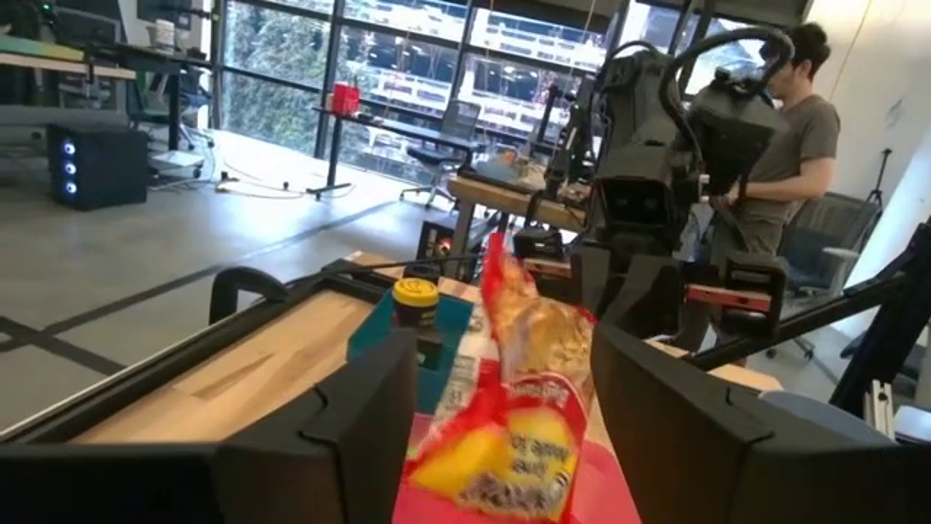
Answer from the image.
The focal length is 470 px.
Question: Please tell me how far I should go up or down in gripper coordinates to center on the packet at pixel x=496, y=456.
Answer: 65 mm down.

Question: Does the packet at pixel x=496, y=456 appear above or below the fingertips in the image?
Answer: Below.

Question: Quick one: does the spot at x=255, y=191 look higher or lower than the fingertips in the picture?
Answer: Higher.

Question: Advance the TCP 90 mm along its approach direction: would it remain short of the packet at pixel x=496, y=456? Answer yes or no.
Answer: No.

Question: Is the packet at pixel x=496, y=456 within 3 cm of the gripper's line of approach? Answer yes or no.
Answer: No.

